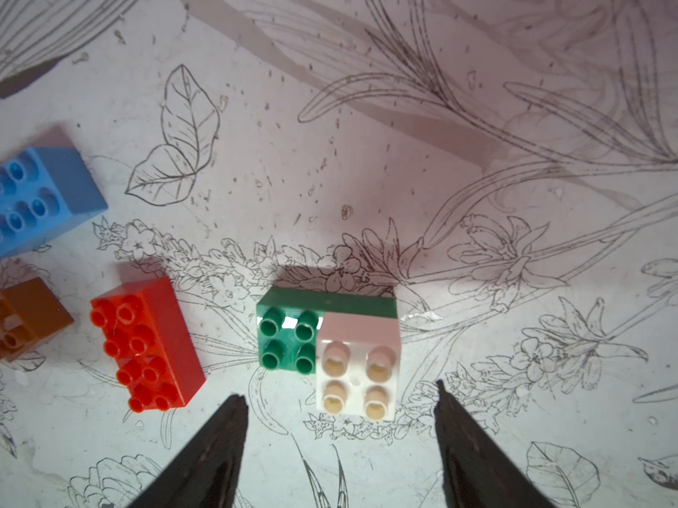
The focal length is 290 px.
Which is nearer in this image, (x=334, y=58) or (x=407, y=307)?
(x=334, y=58)

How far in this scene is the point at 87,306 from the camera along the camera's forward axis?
17.1 centimetres

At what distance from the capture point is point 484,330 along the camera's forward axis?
0.138 m

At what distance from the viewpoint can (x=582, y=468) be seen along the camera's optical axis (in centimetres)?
15.2

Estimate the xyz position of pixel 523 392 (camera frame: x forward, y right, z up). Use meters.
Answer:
(0.144, 0.092, -0.065)

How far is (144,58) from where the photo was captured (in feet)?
0.410

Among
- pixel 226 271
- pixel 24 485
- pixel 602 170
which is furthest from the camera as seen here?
pixel 24 485

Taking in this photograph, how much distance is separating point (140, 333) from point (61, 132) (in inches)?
3.99

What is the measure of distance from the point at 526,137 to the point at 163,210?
0.553 ft

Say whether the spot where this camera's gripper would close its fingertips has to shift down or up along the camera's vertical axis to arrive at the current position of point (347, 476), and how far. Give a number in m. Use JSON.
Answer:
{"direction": "down", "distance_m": 0.078}

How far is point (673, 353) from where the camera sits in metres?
0.128

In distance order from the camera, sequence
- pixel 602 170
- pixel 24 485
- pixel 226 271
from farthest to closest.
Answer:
pixel 24 485
pixel 226 271
pixel 602 170

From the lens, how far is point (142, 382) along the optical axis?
15.5cm

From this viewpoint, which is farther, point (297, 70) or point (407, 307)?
point (407, 307)

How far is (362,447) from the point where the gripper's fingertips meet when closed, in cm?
9.3

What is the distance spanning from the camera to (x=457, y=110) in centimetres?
11.3

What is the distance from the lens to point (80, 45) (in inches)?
5.01

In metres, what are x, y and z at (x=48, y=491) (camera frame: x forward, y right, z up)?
(0.229, -0.229, -0.175)

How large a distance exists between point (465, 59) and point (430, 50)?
0.014 m

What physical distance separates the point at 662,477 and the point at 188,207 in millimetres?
270

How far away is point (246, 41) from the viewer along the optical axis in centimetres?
11.7

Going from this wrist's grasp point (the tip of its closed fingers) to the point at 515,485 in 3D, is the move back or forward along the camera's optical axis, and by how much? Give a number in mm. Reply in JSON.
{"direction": "back", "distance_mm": 35}

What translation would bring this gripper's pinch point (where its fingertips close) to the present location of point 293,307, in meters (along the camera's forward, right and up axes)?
(0.031, -0.021, 0.027)

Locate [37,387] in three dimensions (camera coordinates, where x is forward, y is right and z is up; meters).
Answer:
(0.197, -0.206, -0.085)

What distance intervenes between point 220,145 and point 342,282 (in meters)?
0.082

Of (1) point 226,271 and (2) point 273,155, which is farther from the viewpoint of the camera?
(1) point 226,271

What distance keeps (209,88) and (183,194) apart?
48 mm
